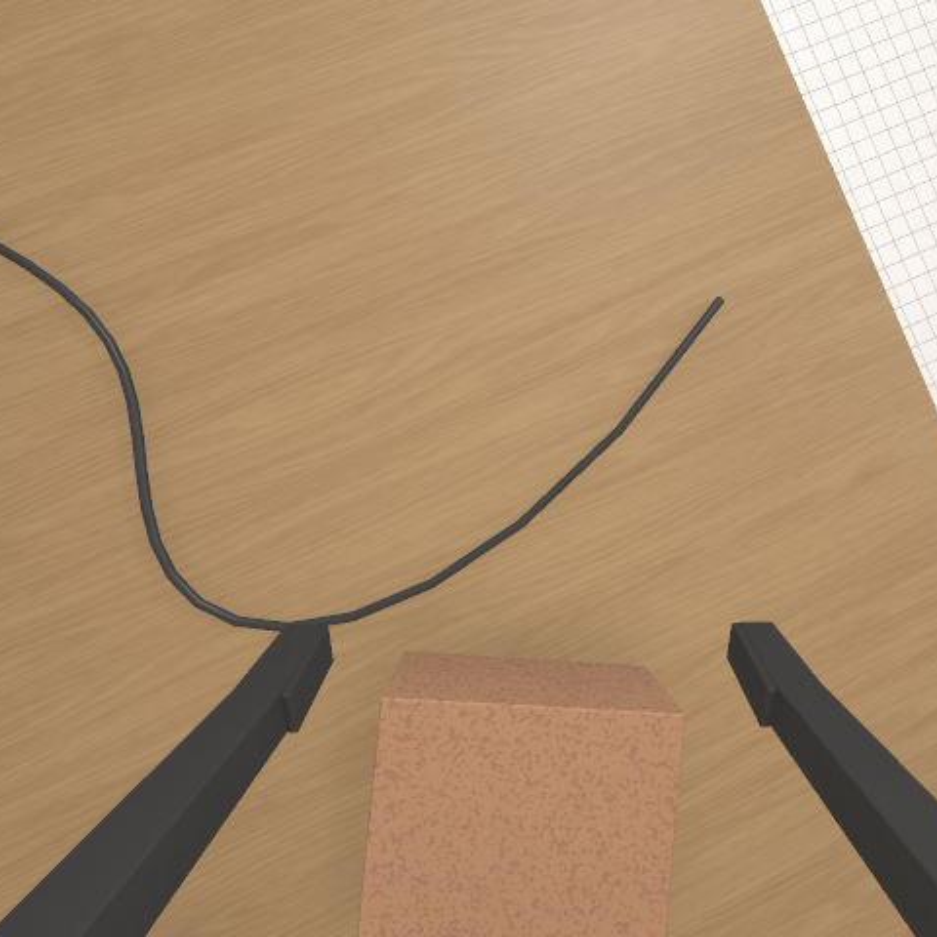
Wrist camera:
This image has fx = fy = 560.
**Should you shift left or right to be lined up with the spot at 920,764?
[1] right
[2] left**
[1] right

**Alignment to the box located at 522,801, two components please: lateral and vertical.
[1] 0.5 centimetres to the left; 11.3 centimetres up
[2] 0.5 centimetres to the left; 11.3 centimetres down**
[2] 0.5 centimetres to the left; 11.3 centimetres down

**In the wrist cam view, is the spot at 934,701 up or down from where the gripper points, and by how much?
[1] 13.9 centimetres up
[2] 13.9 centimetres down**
[2] 13.9 centimetres down

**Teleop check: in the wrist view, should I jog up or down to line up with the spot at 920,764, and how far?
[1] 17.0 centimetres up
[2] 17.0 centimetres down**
[2] 17.0 centimetres down

